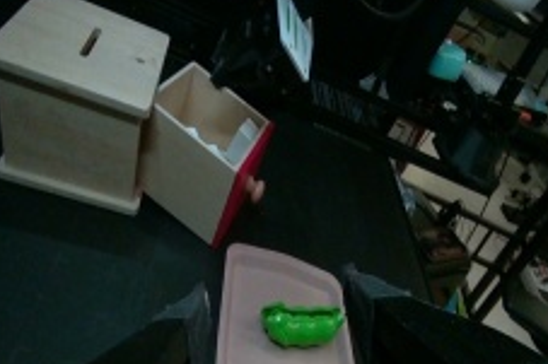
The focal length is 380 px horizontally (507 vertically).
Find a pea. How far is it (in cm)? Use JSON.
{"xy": [302, 324], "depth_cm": 39.1}
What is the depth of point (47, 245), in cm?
37.6
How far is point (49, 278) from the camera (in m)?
0.356
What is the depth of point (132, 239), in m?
0.415
